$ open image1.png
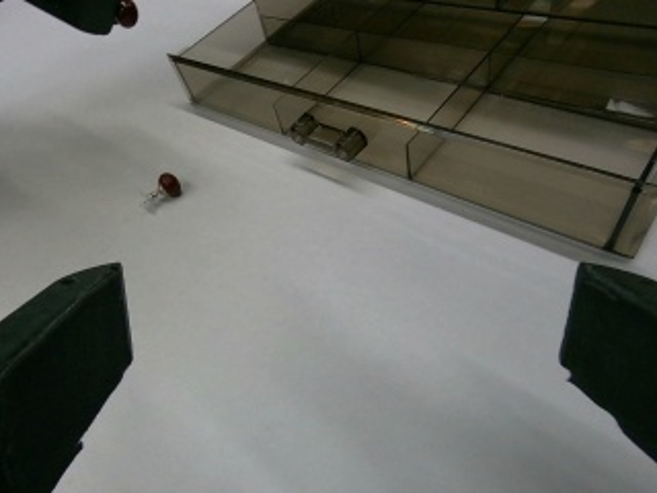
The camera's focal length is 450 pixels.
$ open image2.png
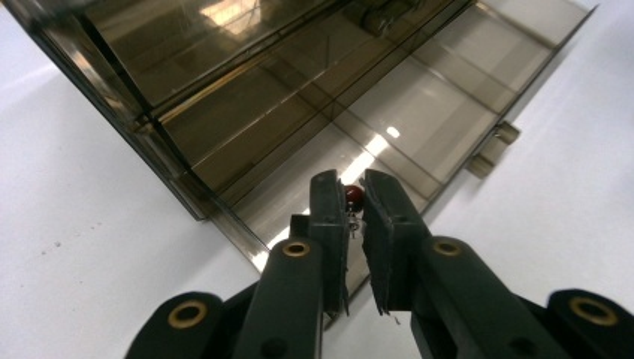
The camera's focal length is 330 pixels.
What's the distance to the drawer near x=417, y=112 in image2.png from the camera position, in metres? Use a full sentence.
The distance between the lens and the drawer near x=417, y=112 in image2.png is 0.179 m.
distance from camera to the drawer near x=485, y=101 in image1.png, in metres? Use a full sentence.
The range from the camera to the drawer near x=485, y=101 in image1.png is 0.203 m.
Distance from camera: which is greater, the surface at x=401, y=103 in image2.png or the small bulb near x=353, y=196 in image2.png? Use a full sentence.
Of the surface at x=401, y=103 in image2.png and the small bulb near x=353, y=196 in image2.png, the more remote from the camera is the surface at x=401, y=103 in image2.png.
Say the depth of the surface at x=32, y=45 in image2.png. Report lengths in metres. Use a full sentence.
Measured from the camera, the surface at x=32, y=45 in image2.png is 0.198 m away.
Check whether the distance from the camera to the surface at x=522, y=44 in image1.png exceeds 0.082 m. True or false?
True
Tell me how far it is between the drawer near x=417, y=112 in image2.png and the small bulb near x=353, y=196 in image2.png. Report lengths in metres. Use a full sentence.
In the real scene, the drawer near x=417, y=112 in image2.png and the small bulb near x=353, y=196 in image2.png are separated by 0.106 m, point to point.
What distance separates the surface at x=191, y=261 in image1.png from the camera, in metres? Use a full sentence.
The photo places the surface at x=191, y=261 in image1.png at a depth of 0.175 m.
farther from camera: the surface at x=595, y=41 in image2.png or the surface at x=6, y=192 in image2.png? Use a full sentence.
Ranking the surface at x=595, y=41 in image2.png and the surface at x=6, y=192 in image2.png by depth, the farther comes out as the surface at x=595, y=41 in image2.png.
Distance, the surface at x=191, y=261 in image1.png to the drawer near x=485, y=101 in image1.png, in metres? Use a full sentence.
The drawer near x=485, y=101 in image1.png lies at a distance from the surface at x=191, y=261 in image1.png of about 0.146 m.
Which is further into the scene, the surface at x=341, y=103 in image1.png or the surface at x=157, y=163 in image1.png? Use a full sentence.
Of the surface at x=341, y=103 in image1.png and the surface at x=157, y=163 in image1.png, the one farther from the camera is the surface at x=157, y=163 in image1.png.
